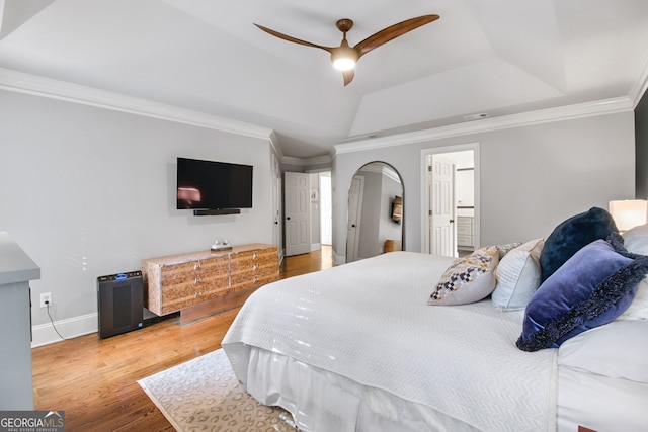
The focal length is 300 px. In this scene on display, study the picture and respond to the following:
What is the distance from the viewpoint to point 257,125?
4453mm

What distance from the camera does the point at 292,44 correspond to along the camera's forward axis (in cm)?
295

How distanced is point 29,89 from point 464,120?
4.81 metres

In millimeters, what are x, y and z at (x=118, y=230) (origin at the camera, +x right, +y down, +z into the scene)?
(-2198, 152, 3260)

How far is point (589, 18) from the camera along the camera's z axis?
2023 millimetres

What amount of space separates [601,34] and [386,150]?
325cm

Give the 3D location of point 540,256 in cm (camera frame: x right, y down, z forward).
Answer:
(113, 21, 160)

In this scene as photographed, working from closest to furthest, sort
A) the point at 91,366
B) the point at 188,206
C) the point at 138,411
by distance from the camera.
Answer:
1. the point at 138,411
2. the point at 91,366
3. the point at 188,206

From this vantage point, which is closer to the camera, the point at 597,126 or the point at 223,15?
the point at 223,15

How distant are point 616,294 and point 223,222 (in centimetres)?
399

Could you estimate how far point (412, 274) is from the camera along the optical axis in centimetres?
223

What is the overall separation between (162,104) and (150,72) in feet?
2.14

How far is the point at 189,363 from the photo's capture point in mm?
2438

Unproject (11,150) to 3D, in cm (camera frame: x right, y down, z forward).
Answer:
(-273, -57, 265)

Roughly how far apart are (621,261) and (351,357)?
1082 mm

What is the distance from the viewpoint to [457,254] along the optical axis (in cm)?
620

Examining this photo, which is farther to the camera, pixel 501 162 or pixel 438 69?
pixel 501 162

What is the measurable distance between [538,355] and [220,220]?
381 cm

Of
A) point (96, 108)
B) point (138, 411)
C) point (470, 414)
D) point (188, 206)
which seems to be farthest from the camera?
point (188, 206)

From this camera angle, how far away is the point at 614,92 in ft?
10.5

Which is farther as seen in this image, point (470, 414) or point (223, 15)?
point (223, 15)

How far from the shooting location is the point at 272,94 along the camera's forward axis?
3.70 metres

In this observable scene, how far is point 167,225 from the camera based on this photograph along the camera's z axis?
3641 mm
